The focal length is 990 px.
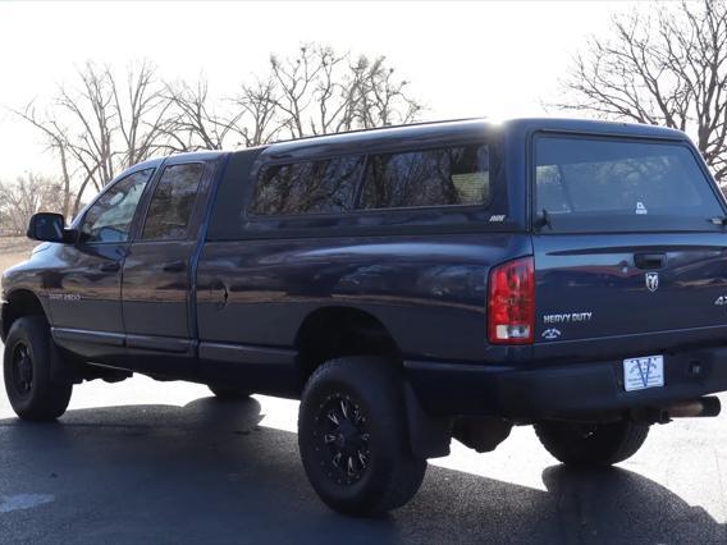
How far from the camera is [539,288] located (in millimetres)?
4494

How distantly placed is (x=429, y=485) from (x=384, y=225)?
5.74 ft

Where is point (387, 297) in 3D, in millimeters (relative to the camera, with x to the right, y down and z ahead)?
(118, 124, 4917)

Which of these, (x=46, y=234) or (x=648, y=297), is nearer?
(x=648, y=297)

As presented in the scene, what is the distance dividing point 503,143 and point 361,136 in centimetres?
101

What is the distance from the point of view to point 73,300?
723 cm

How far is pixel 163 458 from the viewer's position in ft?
22.0

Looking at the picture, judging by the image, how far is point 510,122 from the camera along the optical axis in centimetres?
483

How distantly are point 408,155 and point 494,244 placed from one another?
886 mm

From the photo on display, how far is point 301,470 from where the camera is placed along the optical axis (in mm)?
6297

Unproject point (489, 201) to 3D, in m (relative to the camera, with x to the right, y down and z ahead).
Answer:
(0.60, -0.34, 4.70)

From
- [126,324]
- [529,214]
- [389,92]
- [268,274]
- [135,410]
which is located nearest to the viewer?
[529,214]

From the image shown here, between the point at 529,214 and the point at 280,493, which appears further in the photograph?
the point at 280,493

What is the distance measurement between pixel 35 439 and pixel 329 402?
3004 mm

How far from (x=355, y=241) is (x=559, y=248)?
112 centimetres

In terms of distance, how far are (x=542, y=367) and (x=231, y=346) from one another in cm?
210

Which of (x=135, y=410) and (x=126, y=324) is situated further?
(x=135, y=410)

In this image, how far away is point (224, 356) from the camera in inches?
234

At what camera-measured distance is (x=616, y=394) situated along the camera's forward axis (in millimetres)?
4741

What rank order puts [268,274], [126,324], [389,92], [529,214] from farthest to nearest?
[389,92] → [126,324] → [268,274] → [529,214]

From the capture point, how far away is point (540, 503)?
216 inches

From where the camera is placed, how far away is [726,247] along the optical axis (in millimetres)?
5348

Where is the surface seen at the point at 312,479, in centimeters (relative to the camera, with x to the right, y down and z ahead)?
(-27, 112, 536)
